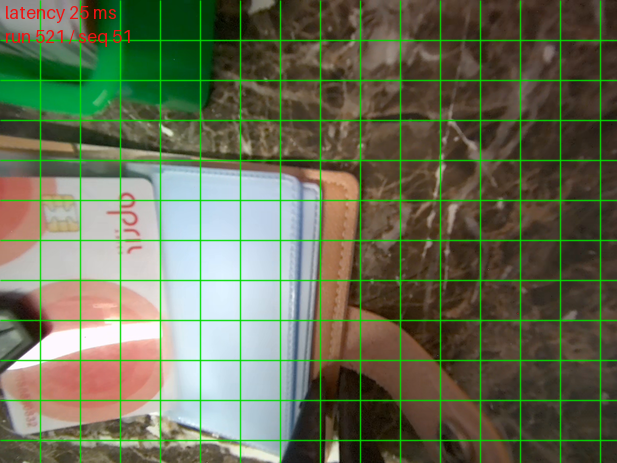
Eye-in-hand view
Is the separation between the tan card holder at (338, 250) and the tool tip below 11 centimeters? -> yes
